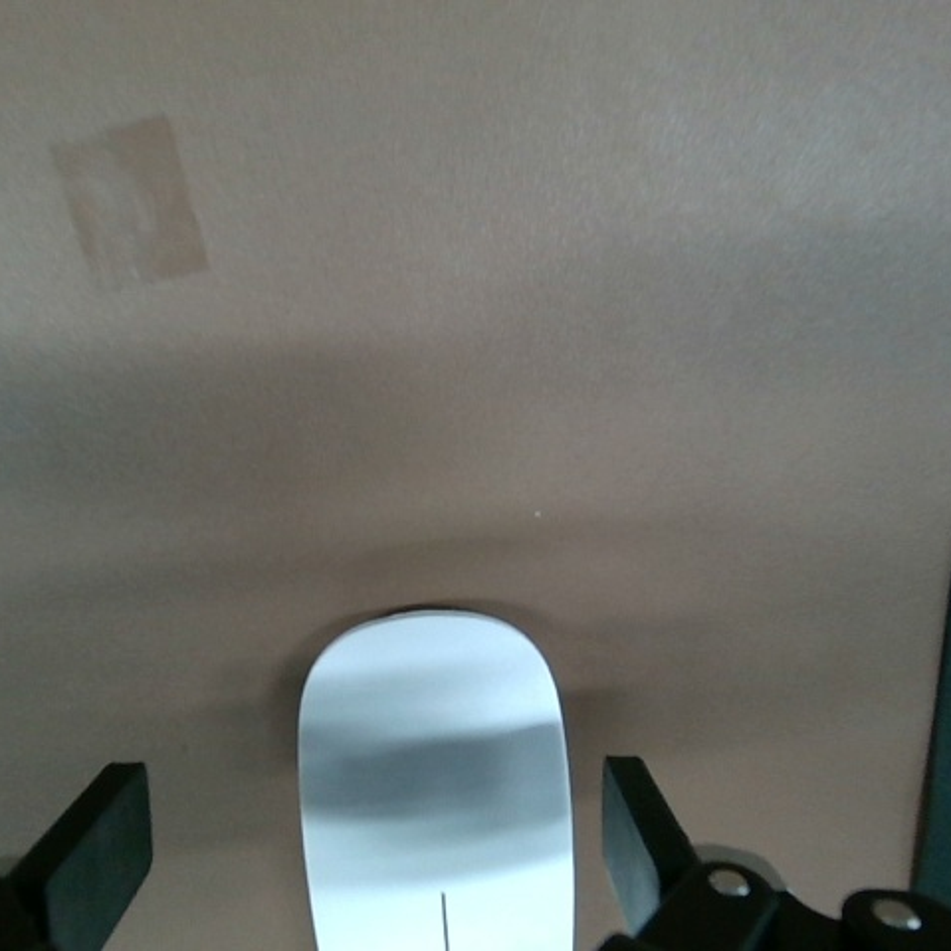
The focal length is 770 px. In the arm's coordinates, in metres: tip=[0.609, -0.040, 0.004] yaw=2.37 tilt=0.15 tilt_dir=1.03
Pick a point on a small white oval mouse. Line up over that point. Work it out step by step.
Small white oval mouse: pixel (432, 751)
Spot straight below the gripper: (380, 771)
Error right in the picture ~ 0.012 m
Error up in the picture ~ 0.003 m
Picture right, in the arm's axes = (cos(yaw), sin(yaw)) = (cos(2.37), sin(2.37)) = (-0.717, 0.697)
Picture up, in the arm's axes = (-sin(yaw), cos(yaw)) = (-0.697, -0.717)
Move = error right * picture right + error up * picture up = 0.012 * (-0.717, 0.697) + 0.003 * (-0.697, -0.717) = (-0.011, 0.006) m
Goal = tip + move = (0.609, -0.040) + (-0.011, 0.006) = (0.598, -0.034) m
Length of the move = sqrt((-0.011)**2 + 0.006**2) = 0.013 m
Lined up already (within 0.02 m)? 0.013 < 0.02, so yes
